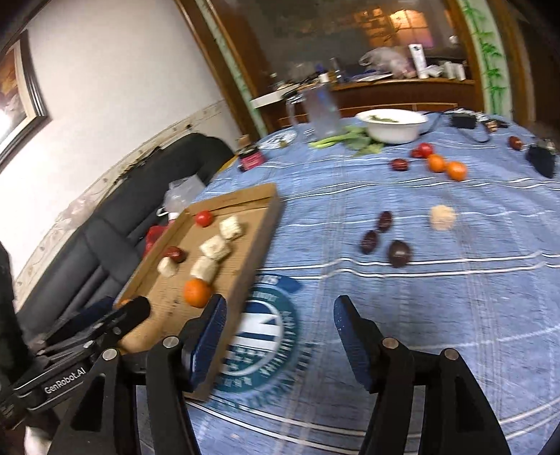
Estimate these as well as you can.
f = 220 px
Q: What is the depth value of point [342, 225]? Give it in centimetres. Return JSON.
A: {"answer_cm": 26.7}
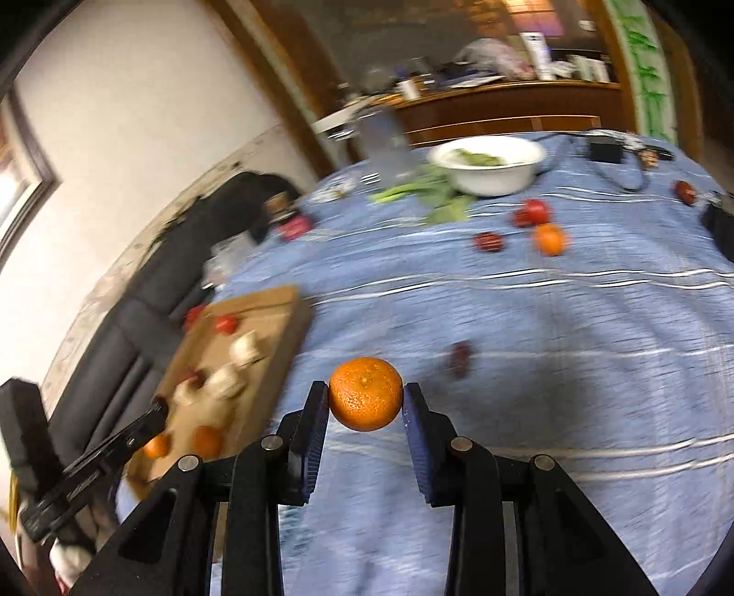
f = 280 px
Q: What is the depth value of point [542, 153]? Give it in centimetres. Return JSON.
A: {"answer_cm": 25.7}
